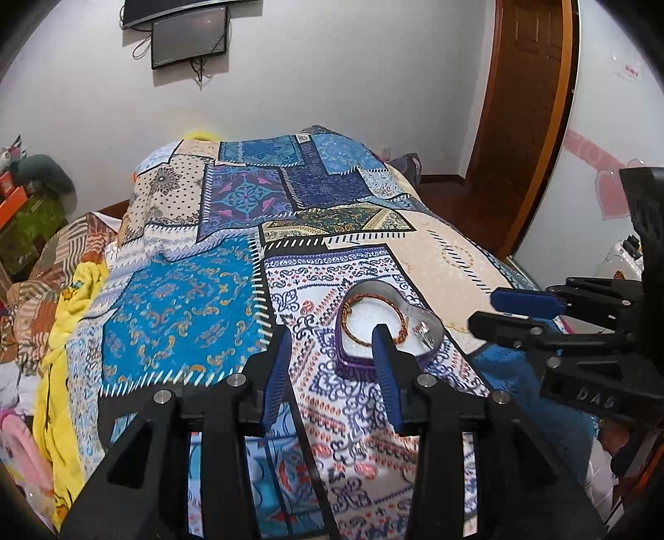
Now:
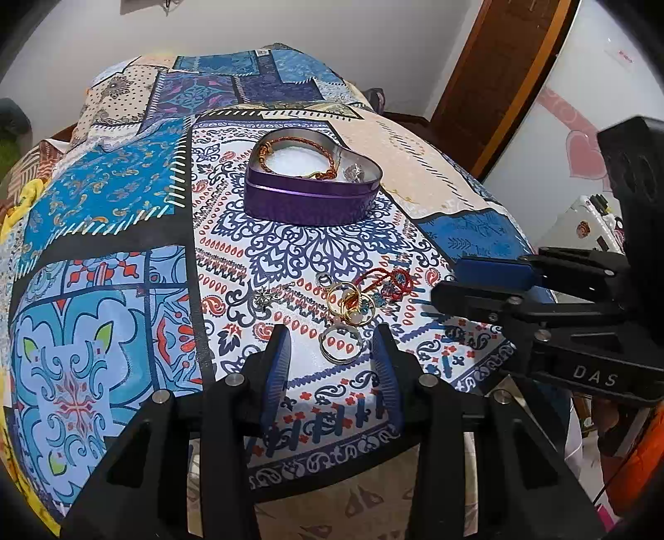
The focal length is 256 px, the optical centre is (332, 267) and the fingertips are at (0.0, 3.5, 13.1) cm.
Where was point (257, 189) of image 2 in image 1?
[351, 366]
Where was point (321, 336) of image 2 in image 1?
[401, 467]
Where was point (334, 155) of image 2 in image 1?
[403, 312]
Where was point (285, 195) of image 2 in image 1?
[371, 368]
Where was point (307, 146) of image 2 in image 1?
[379, 301]
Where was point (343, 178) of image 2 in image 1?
[413, 338]
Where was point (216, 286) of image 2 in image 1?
[321, 436]
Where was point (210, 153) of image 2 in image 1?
[289, 301]
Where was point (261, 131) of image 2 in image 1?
[330, 269]
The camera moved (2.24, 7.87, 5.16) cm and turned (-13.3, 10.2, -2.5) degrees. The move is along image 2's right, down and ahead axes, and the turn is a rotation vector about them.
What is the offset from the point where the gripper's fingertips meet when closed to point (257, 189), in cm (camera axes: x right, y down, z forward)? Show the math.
Same point in image 1: (351, 366)
Lens distortion: too large to triangulate
Estimated depth ≈ 14.6 cm
Right of the camera ≈ -4.6 cm
Down from the camera ≈ -4.8 cm
Offset = (right, down, depth) - fingertips = (-4.6, -4.8, 14.6) - (0.0, 3.5, 13.1) = (-4.6, -8.3, 1.5) cm
Between the fingers? no
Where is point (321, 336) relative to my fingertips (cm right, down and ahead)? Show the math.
Same point in image 1: (401, 467)
Lens distortion: too large to triangulate
Estimated depth ≈ 12.8 cm
Right of the camera = (x - centre x) · depth / focal length = (321 - 332) · 12.8 / 256 = -0.6 cm
Down from the camera = (y - centre y) · depth / focal length = (336 - 267) · 12.8 / 256 = 3.5 cm
Offset = (right, down, depth) - fingertips = (-0.6, 3.5, 12.8) - (0.0, 3.5, 13.1) = (-0.6, 0.0, -0.3) cm
Between the fingers? yes
